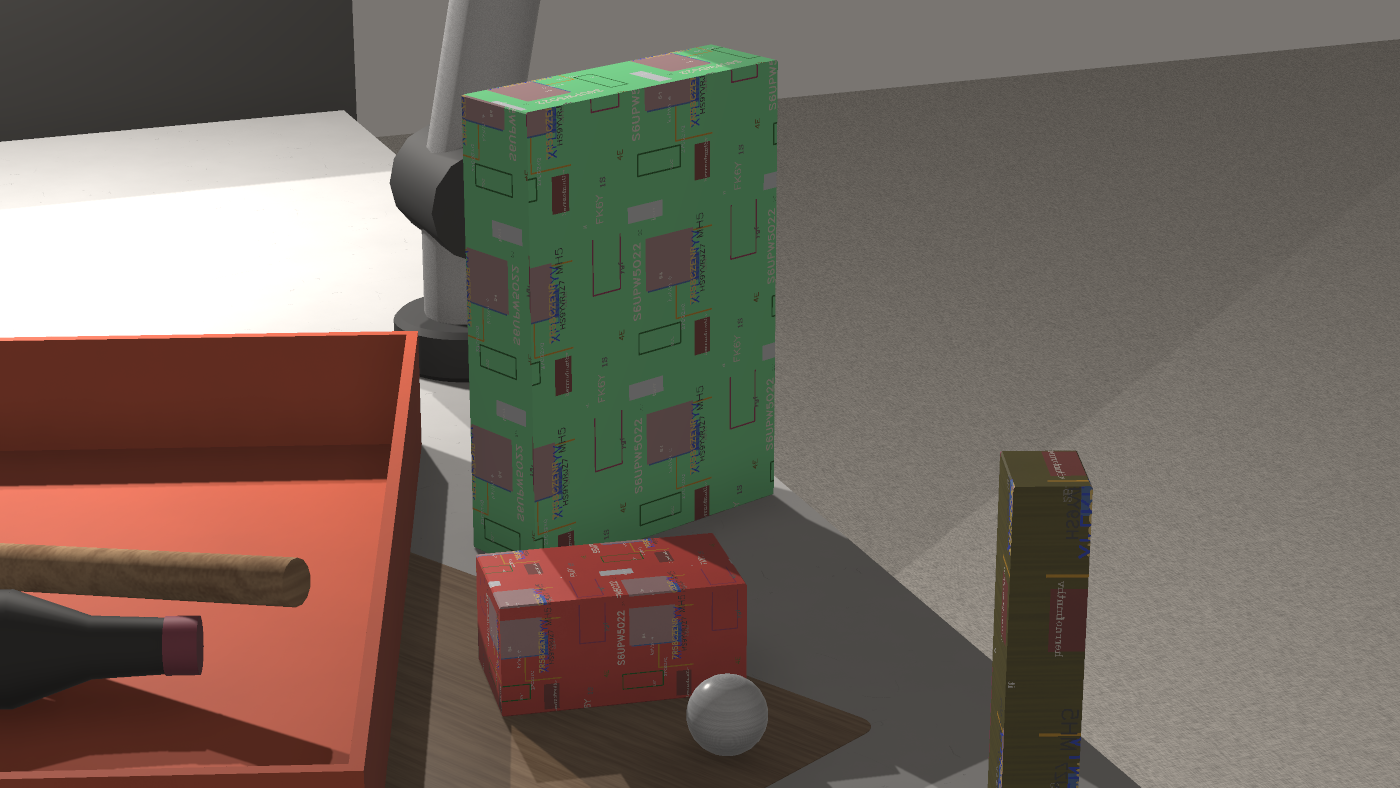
What's the range from the camera to the point at (547, 692)? Reply in plain English.
The camera is 4.8 feet from the point at (547, 692).
Is the distance from the camera to the point at (1053, 418) greater than the distance to the ball at (727, 714)?
yes
How far is the box at (608, 622) from me, looking through this camera? Reply in plain English.
Looks like 4.8 feet.
The point at (389, 479) is how far from the camera? Reply in plain English.
Looks like 5.1 feet.
What's the depth of the point at (678, 472) in this frame? Reply in plain English.
Depth: 5.5 feet.
nearer the camera? the point at (137, 510) or the point at (731, 582)
Reply in plain English.
It looks like the point at (731, 582) is nearer.
Compute the depth of the point at (489, 537) in camera coordinates. Reply in plain English.
I'd say 5.4 feet.
